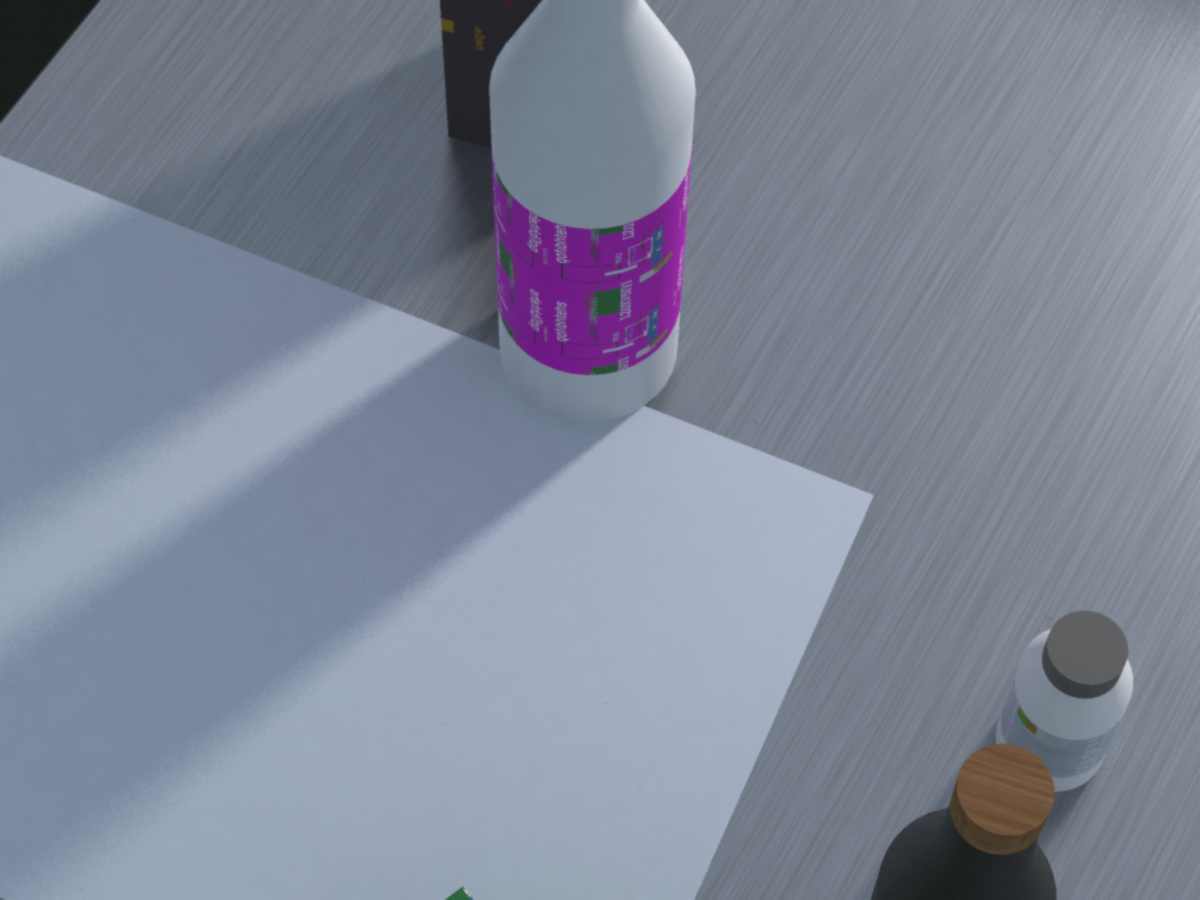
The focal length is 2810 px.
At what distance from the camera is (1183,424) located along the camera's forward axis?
3.893 ft

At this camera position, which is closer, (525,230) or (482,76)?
(525,230)

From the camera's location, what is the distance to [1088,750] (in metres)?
1.07

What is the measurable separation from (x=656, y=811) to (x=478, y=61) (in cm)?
32.8

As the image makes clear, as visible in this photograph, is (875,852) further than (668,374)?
No

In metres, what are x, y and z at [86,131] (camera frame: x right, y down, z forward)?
(-0.228, -0.142, 1.251)

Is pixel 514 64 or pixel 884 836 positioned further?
pixel 884 836

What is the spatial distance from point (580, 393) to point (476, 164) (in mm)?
140

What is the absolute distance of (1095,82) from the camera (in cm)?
127.0

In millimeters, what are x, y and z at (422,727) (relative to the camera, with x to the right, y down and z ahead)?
(-70, 110, 1116)

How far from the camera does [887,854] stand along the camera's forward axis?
3.105ft

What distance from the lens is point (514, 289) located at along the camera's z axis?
1.12 m

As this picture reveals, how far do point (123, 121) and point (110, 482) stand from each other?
0.18m

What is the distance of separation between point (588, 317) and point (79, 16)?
74.3cm

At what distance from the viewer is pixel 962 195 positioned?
1240 mm

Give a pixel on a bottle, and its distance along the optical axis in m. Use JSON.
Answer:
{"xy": [1069, 696], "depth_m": 1.044}

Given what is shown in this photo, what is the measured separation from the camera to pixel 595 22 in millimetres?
975

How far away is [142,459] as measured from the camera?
1172 mm
